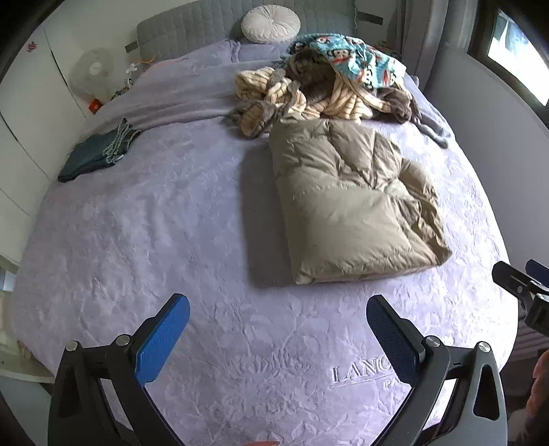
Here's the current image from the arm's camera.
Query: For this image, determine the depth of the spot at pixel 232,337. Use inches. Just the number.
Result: 11.9
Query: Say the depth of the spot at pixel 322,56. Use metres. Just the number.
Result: 0.476
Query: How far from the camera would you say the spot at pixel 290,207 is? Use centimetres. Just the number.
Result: 31.6
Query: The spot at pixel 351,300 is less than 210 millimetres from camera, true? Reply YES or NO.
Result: NO
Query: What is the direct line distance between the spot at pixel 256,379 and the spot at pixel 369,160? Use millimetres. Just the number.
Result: 388
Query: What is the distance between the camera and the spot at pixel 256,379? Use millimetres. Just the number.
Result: 263
